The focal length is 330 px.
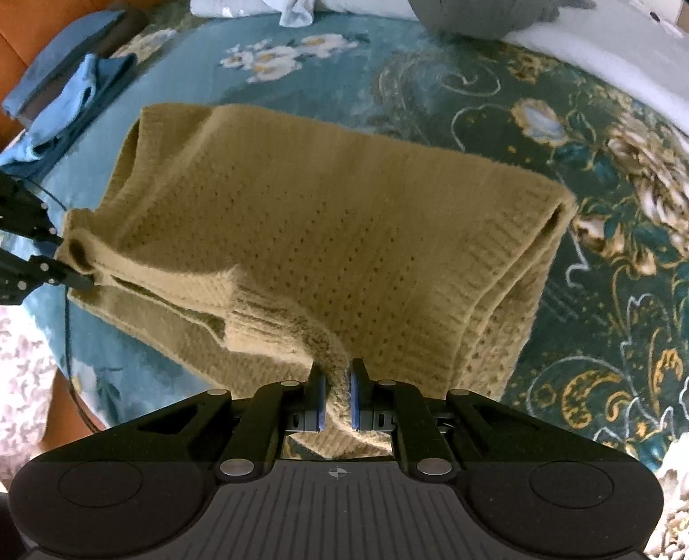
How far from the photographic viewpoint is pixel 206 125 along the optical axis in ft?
0.955

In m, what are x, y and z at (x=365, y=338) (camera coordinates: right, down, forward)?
(0.012, 0.032, 0.182)

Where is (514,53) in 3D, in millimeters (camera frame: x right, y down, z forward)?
(244, -328, 350)

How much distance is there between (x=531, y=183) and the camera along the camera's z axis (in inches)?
7.44

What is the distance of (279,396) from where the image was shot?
0.091 meters

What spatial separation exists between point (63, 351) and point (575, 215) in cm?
54.1

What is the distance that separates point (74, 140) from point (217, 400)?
2.169ft

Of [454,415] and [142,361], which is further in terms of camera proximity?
[142,361]

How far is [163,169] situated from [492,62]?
42.0 cm

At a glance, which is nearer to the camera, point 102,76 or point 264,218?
point 264,218

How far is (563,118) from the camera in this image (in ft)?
0.960

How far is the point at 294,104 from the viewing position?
349mm

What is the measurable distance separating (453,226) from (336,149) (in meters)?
0.119

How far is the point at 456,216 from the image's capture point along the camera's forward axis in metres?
0.211

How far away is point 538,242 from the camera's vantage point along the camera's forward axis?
0.180 metres

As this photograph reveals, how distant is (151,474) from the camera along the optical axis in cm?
4.8

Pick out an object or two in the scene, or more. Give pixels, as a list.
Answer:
- blue cloth (69, 99)
- grey garment (482, 10)

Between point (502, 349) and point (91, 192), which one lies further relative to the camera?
point (91, 192)
